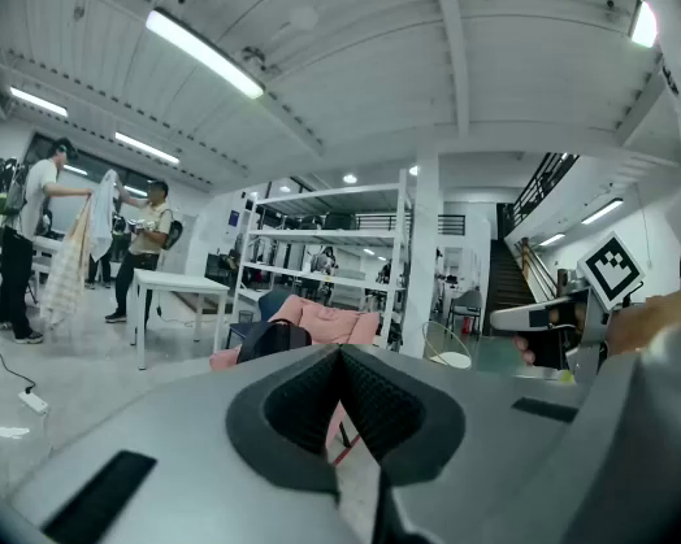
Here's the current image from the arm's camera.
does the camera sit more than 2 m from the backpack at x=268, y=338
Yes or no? no
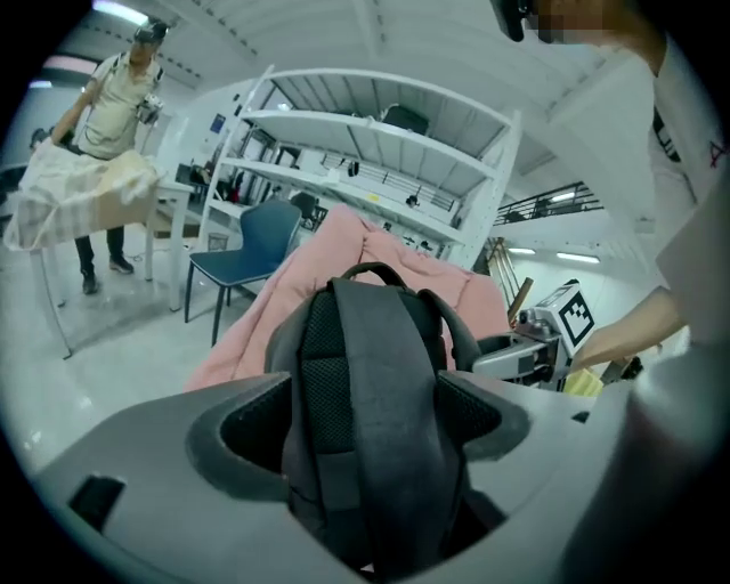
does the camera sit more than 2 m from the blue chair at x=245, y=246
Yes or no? no
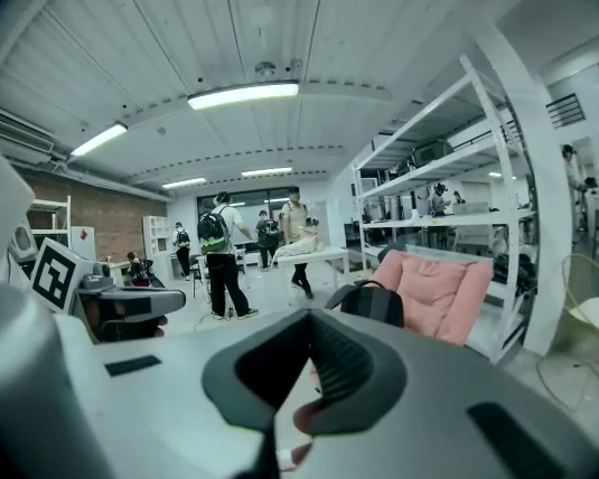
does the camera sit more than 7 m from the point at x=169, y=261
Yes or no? no
